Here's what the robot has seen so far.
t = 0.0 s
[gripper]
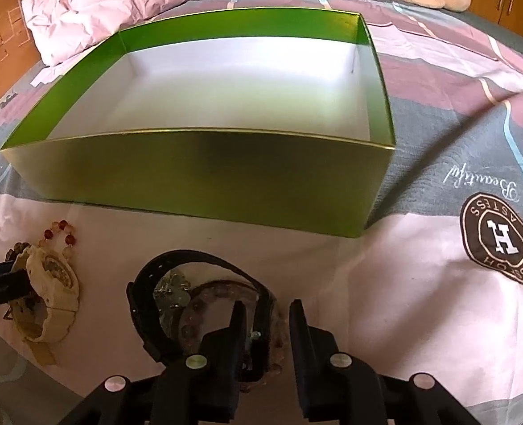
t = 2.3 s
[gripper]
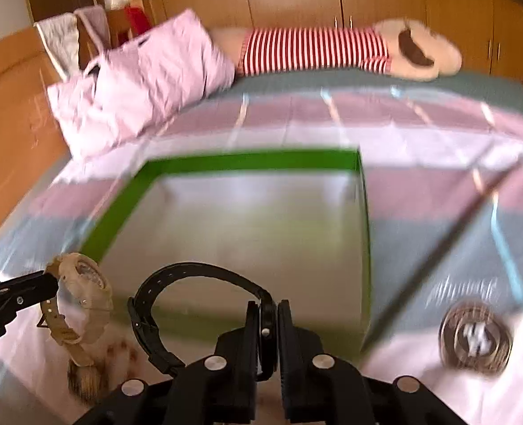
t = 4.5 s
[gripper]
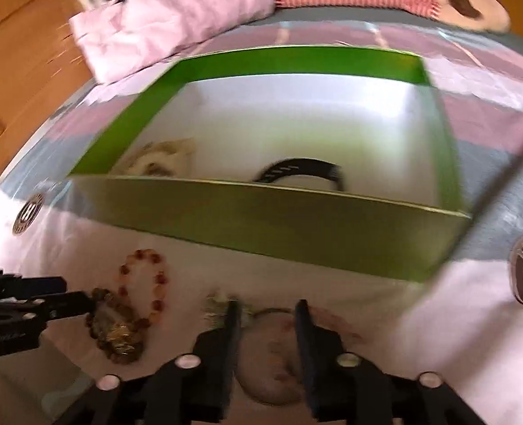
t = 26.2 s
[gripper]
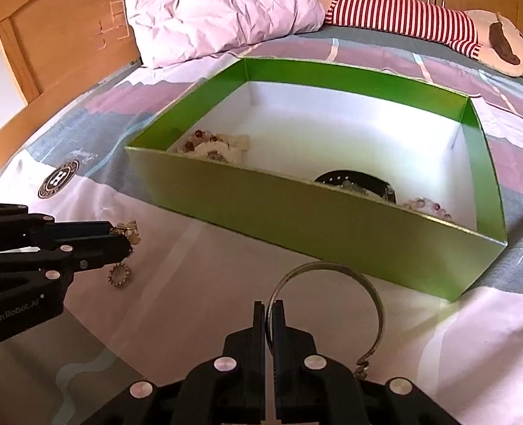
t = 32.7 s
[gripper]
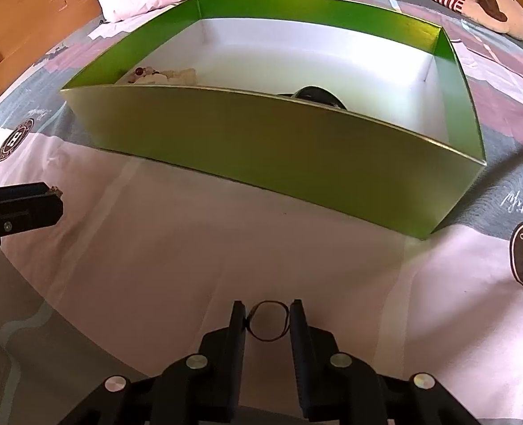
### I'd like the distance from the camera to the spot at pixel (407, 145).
I'd estimate 10.1 centimetres.

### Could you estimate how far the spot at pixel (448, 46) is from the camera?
15.8 centimetres.

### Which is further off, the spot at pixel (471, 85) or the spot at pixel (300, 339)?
I'd go with the spot at pixel (471, 85).

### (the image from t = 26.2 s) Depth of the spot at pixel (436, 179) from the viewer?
23.6 centimetres.

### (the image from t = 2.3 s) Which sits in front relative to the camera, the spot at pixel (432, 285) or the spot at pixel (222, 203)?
The spot at pixel (432, 285), it seems.

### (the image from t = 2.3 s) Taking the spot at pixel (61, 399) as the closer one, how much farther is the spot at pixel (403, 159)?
20.1 centimetres behind.

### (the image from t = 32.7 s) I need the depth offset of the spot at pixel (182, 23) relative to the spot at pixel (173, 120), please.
The spot at pixel (182, 23) is 10.6 centimetres farther back.

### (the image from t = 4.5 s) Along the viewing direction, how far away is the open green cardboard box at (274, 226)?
Approximately 15.5 centimetres.

